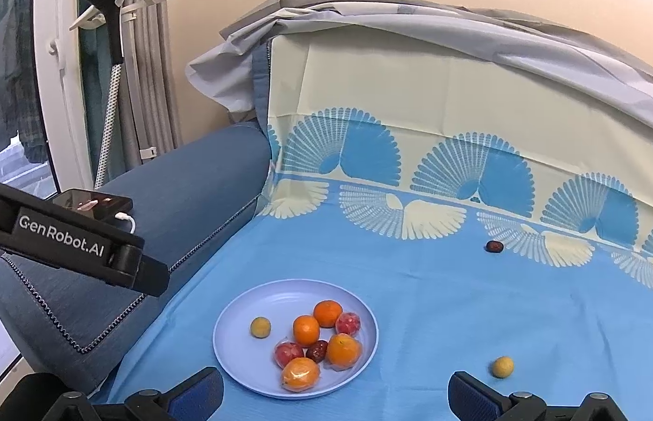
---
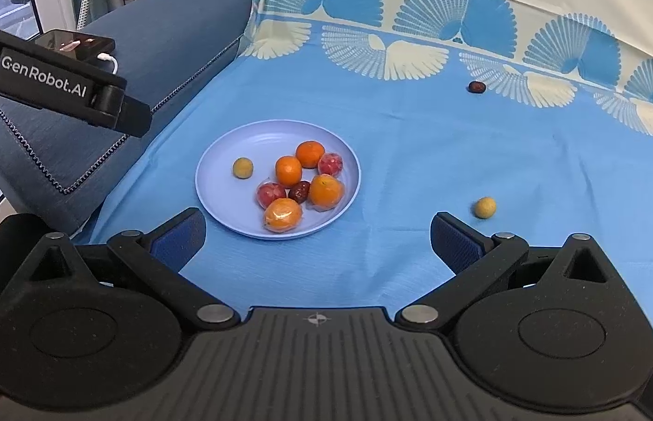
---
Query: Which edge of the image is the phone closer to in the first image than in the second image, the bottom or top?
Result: Bottom.
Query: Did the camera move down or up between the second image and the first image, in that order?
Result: Up.
